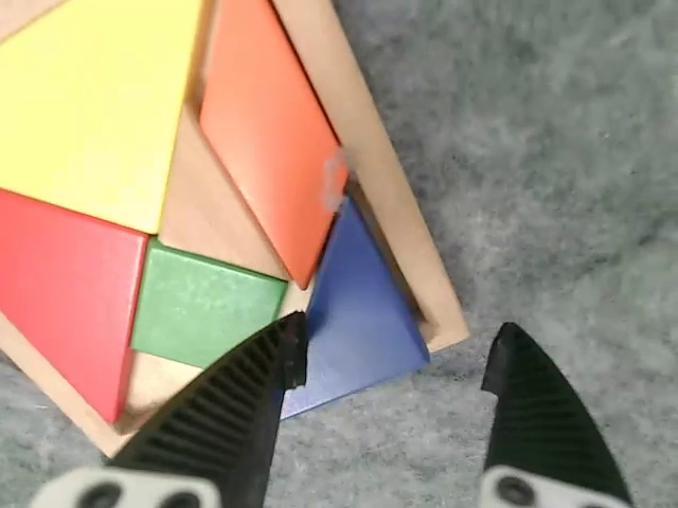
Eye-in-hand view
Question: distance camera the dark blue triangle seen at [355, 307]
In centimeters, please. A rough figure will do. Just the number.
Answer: 12

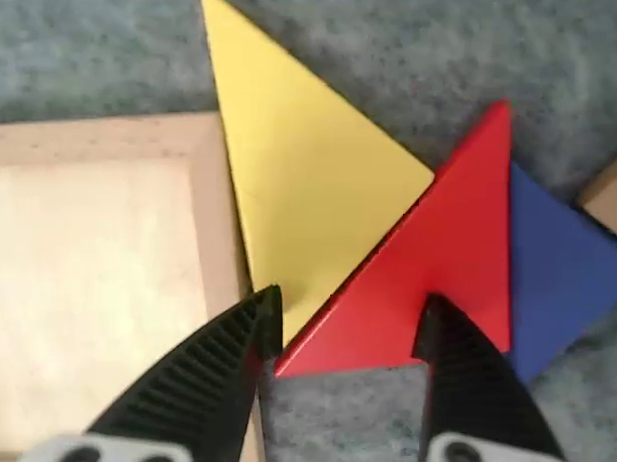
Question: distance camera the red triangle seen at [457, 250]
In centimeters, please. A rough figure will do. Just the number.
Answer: 12

